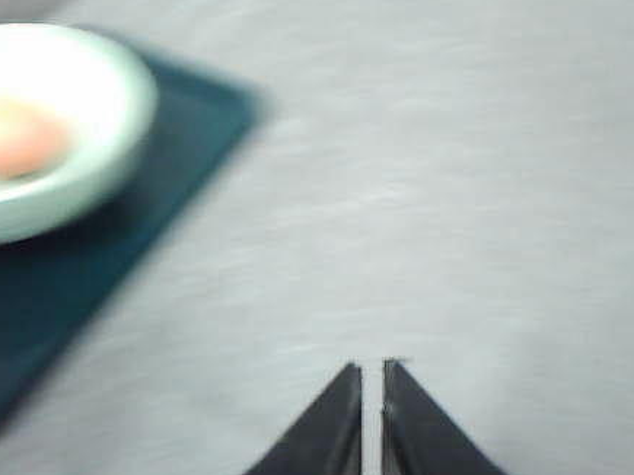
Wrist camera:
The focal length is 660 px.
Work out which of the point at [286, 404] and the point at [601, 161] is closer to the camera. the point at [286, 404]
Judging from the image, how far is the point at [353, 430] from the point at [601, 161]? around 40.2 cm
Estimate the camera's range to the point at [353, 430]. around 9.8 cm
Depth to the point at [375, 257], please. around 36.7 cm
